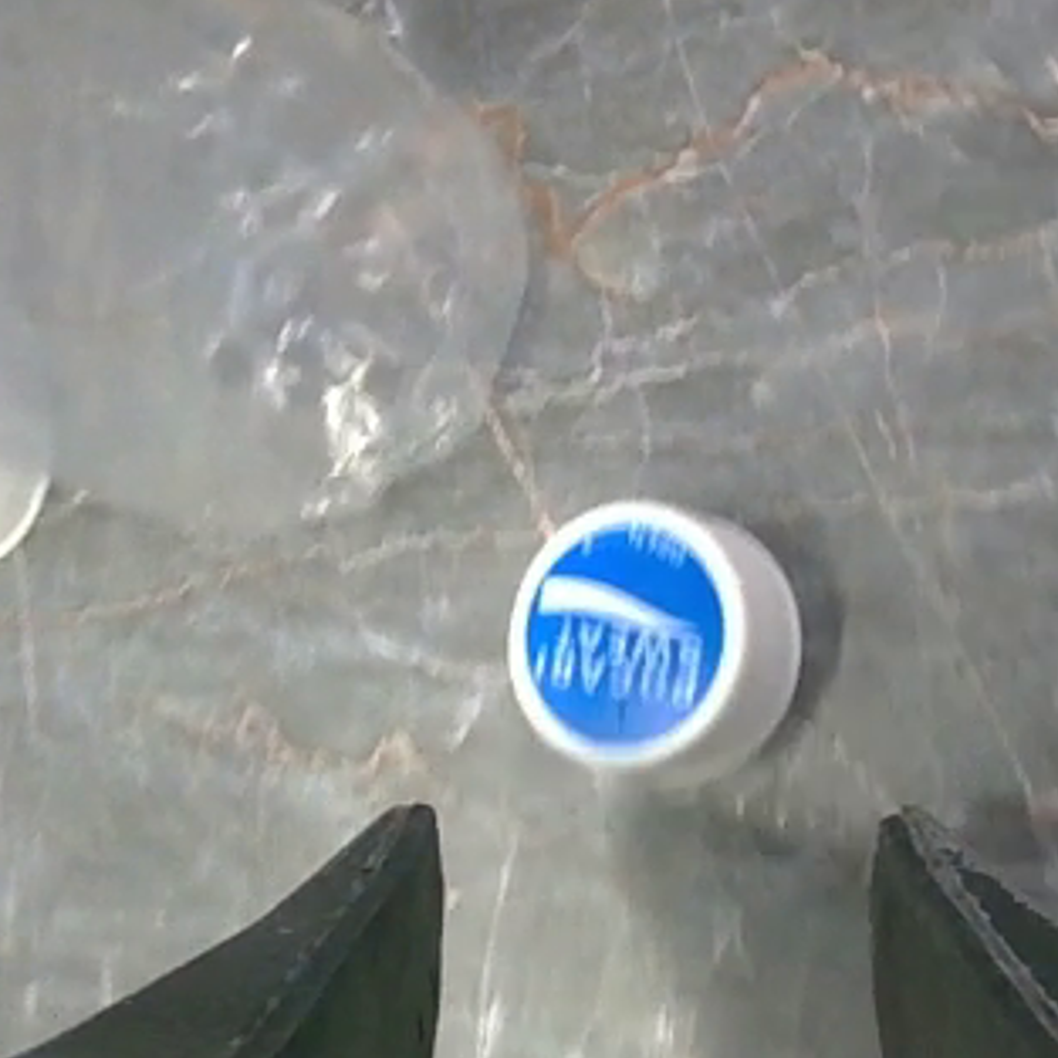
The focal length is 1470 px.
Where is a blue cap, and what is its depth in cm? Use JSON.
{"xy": [623, 623], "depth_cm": 15.7}
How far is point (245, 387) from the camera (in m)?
0.151
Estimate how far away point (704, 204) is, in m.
0.175
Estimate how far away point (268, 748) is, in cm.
19.6
